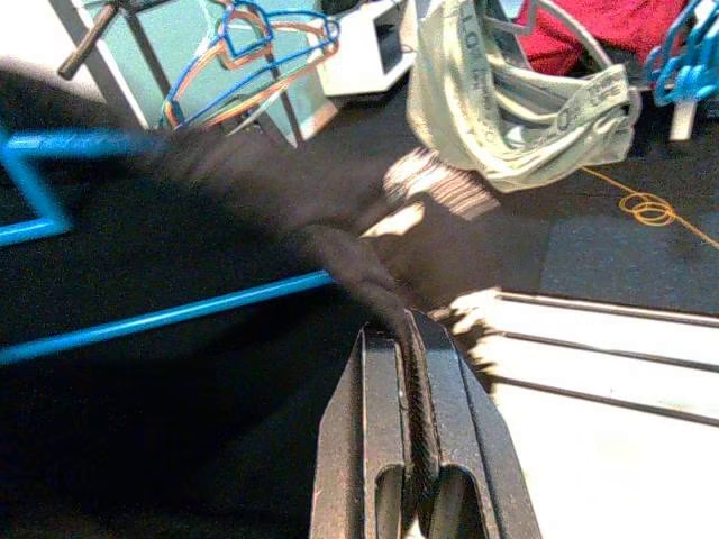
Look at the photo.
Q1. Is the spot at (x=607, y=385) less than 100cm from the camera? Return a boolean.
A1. true

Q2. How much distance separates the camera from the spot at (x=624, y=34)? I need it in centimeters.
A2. Its depth is about 106.0cm.

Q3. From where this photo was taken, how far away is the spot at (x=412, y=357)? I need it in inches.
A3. Close to 3.1in.

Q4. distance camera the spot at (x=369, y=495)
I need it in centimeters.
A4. It's roughly 6.2cm from the lens.

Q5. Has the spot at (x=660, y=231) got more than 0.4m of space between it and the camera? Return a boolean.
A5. true

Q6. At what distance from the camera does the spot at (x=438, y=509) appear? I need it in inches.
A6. Roughly 2.7in.

